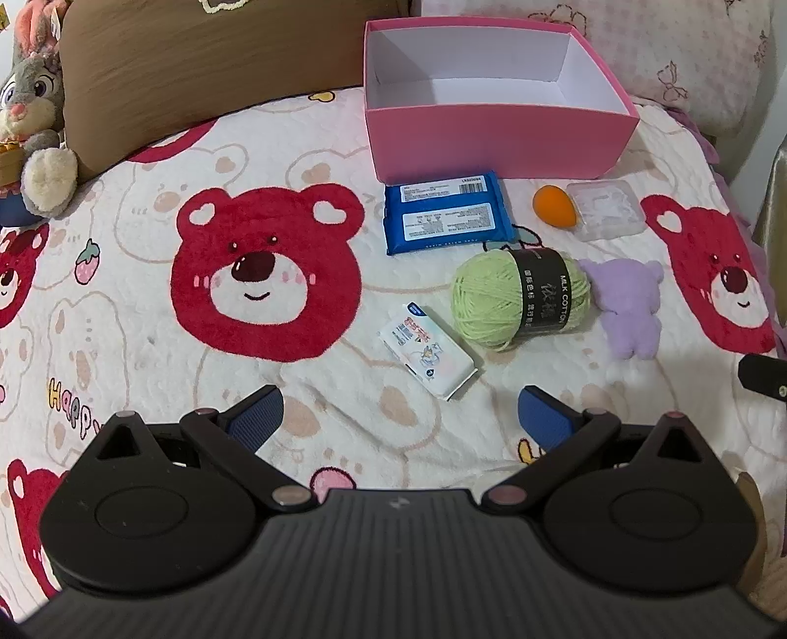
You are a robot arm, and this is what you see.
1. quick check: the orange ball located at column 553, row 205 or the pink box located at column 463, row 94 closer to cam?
The orange ball.
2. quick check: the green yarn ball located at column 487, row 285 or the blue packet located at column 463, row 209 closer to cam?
The green yarn ball.
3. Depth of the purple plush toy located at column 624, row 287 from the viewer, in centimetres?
30.2 centimetres.
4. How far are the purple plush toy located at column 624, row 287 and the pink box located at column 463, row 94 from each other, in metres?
0.340 metres.
